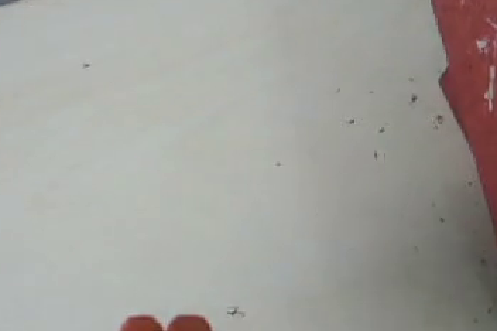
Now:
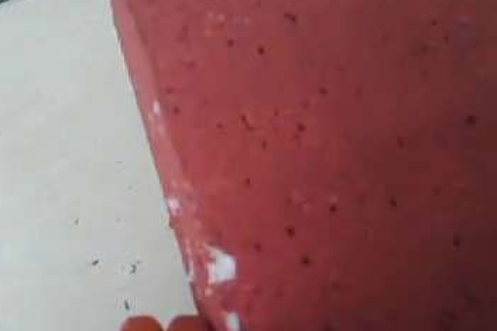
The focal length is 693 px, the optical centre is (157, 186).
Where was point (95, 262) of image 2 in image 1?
[351, 121]
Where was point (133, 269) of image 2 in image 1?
[382, 129]
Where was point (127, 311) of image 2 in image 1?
[377, 161]
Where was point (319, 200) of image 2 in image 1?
out of view
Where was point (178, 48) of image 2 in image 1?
out of view
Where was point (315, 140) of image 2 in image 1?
out of view
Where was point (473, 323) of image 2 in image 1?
out of view
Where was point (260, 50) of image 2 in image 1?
out of view
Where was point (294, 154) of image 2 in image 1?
out of view
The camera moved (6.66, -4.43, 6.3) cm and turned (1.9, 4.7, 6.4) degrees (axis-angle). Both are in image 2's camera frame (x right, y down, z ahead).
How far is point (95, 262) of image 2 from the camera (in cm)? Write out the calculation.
In image 1: (351, 121)
Lens distortion: small
With the camera's turn undone = (351, 121) rotated by (-1.9, -4.7, -6.4) degrees = (284, 127)
Disparity in x = 284 - 95 = 189 px
Pixels from centre = 284 - 157 = 127 px
Depth = (focal length * move right - pixels from centre * move ahead) / disparity = (693 * 6.66 - 127 * 6.3) / 189 = (4615.38 - 800.1) / 189 = 3815.28 / 189 = 20.2 cm
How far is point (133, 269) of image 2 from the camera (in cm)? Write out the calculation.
In image 1: (382, 129)
Lens distortion: small
With the camera's turn undone = (382, 129) rotated by (-1.9, -4.7, -6.4) degrees = (314, 132)
Disparity in x = 314 - 133 = 181 px
Pixels from centre = 314 - 157 = 157 px
Depth = (focal length * move right - pixels from centre * move ahead) / disparity = (693 * 6.66 - 157 * 6.3) / 181 = (4615.38 - 989.1) / 181 = 3626.28 / 181 = 20.0 cm
